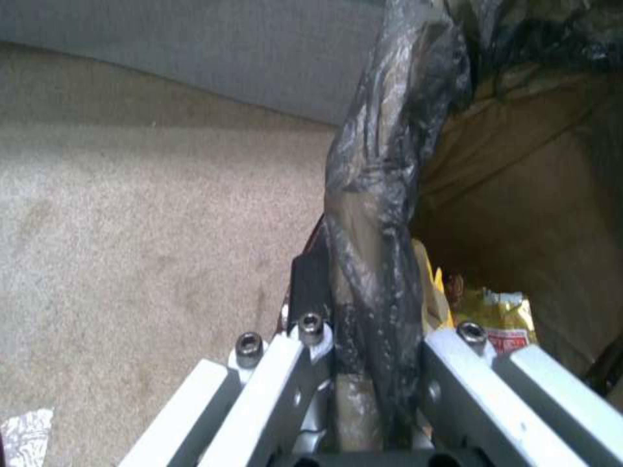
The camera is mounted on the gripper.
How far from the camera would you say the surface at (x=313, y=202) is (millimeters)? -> The depth is 508 millimeters.
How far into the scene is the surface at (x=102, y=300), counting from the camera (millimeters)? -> It's roughly 394 millimeters from the lens.
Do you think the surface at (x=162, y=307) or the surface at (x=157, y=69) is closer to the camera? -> It's the surface at (x=162, y=307).
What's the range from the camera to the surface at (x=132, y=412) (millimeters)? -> Close to 353 millimeters.
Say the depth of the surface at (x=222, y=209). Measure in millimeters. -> Estimated at 475 millimeters.
